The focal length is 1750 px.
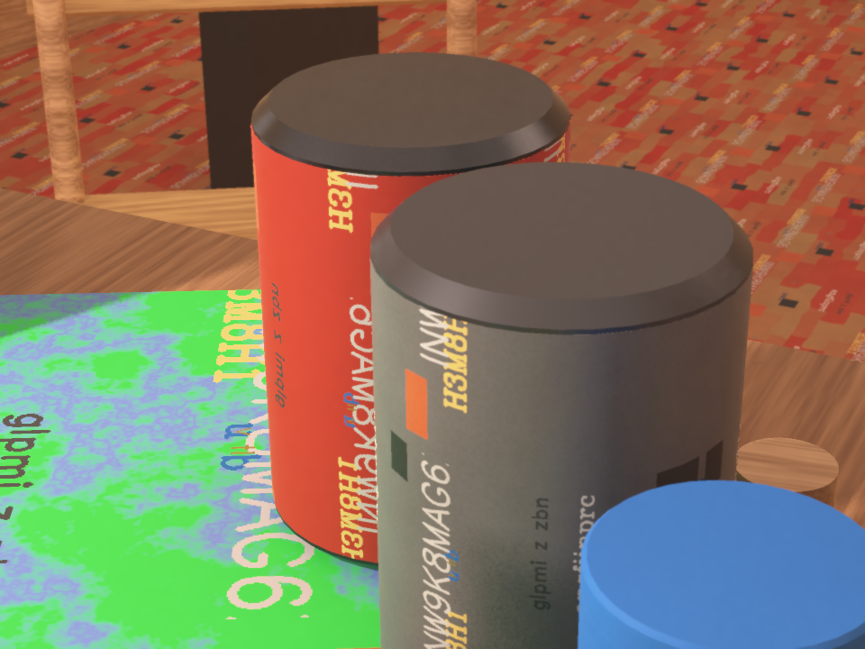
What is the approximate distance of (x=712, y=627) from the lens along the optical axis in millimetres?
259

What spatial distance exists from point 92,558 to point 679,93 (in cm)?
299.4

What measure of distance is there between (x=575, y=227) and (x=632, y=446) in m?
0.045

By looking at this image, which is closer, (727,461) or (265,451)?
(727,461)

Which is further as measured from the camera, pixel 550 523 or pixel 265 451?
pixel 265 451

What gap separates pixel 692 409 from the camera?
32.2 cm

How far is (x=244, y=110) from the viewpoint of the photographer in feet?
9.004

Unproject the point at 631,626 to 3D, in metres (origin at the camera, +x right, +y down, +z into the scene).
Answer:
(0.030, 0.045, 0.261)

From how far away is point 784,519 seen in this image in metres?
0.285

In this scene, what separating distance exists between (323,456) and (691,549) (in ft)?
0.494

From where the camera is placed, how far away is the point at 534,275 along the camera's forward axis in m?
0.317

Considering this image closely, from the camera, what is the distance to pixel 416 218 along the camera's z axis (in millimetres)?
340

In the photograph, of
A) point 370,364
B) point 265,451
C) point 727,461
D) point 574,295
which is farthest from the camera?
point 265,451

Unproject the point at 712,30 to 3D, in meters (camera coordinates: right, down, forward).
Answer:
(0.591, -0.621, 3.685)

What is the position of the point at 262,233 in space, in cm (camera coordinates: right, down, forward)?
(-3.9, -2.1, 40.6)

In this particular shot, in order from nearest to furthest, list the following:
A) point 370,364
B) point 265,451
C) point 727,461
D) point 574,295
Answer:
point 574,295 < point 727,461 < point 370,364 < point 265,451

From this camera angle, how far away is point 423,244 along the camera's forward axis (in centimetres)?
32.9

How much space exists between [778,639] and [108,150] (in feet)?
9.564

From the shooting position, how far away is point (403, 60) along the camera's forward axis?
1.403ft

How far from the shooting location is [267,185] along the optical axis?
395 millimetres

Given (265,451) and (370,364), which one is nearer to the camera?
(370,364)

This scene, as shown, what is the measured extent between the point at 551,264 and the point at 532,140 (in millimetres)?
71

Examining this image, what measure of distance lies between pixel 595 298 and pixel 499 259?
0.024m
